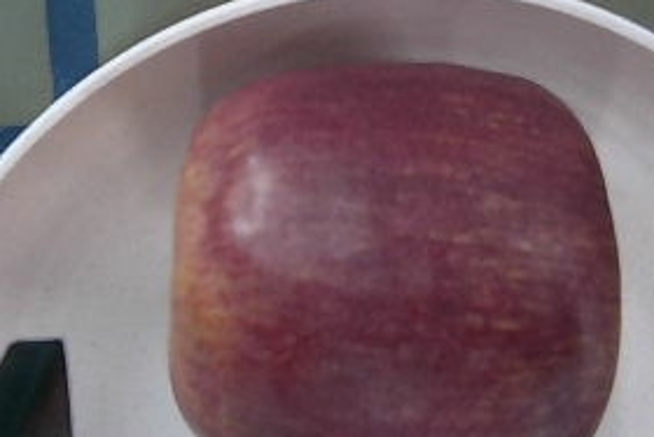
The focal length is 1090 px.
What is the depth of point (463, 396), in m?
0.153
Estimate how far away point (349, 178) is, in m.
0.158
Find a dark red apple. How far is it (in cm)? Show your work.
Location: (398, 276)
Opposite edges: (174, 283), (617, 283)
Apparent span = 617 - 174 = 443 px
Physical span ≈ 6.6 cm
Distance = focal length × physical span / apparent span = 1090 × 6.6 / 443 = 16.2 cm
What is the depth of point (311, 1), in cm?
19.4
